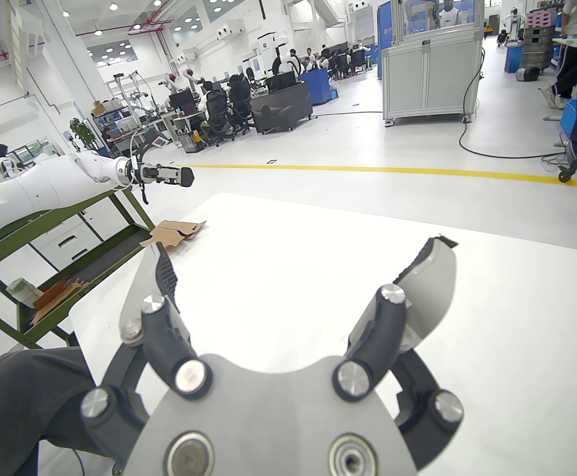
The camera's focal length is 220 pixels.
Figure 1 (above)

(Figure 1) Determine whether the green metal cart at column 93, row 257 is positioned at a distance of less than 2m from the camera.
Yes.
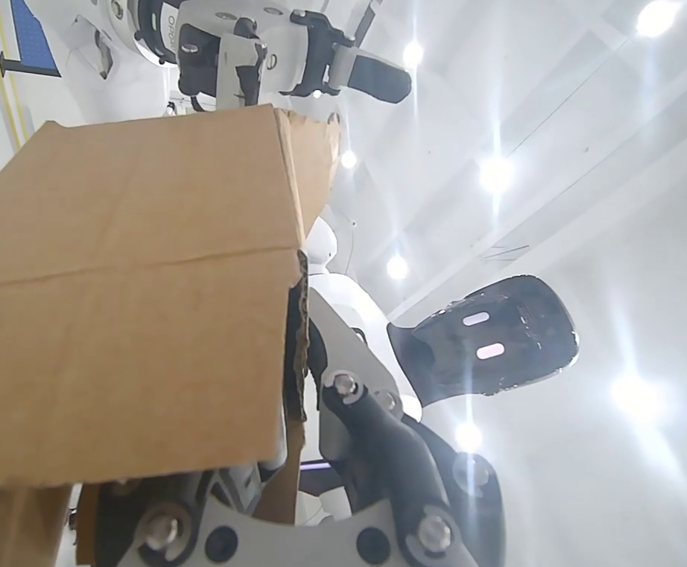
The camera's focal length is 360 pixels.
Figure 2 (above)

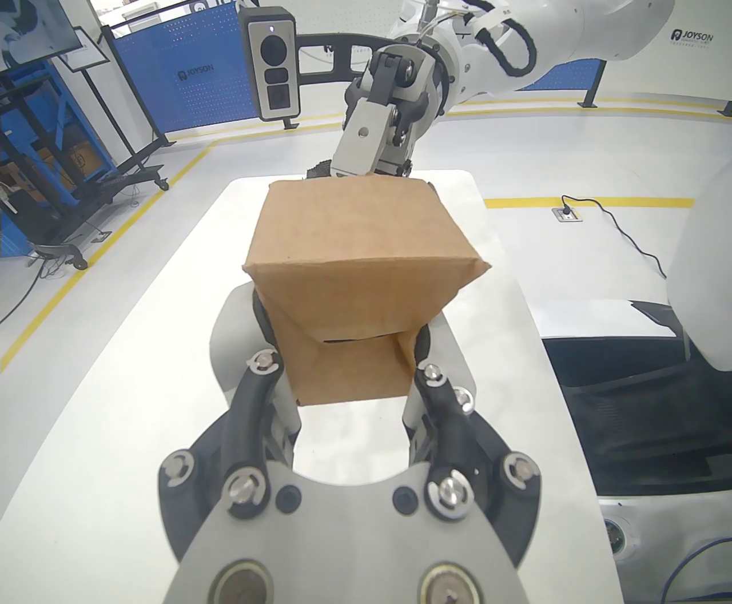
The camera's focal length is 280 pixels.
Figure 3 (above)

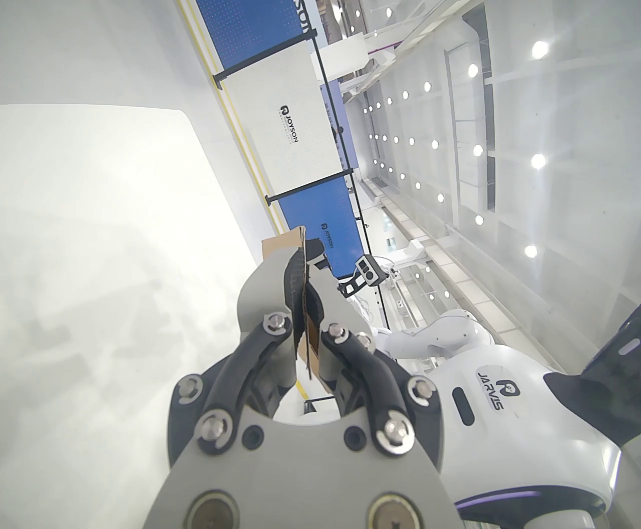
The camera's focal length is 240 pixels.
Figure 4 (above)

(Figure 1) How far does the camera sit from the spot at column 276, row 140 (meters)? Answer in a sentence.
The spot at column 276, row 140 appears at a camera distance of 3.71m.
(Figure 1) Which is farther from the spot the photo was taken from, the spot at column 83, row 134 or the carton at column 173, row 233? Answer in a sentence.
From the camera's viewpoint, the farther of the spot at column 83, row 134 and the carton at column 173, row 233 is the spot at column 83, row 134.
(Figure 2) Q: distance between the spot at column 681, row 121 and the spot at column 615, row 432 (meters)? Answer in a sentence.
A straight line from the spot at column 681, row 121 to the spot at column 615, row 432 would be 2.85m long.
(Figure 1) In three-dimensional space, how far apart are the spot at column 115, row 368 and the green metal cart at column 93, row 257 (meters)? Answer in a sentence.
The actual distance between the spot at column 115, row 368 and the green metal cart at column 93, row 257 is close to 1.33m.
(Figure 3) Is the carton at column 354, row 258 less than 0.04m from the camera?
No.
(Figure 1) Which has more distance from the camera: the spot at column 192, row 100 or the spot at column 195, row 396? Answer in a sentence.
Of the spot at column 195, row 396 and the spot at column 192, row 100, the one with the larger depth is the spot at column 192, row 100.
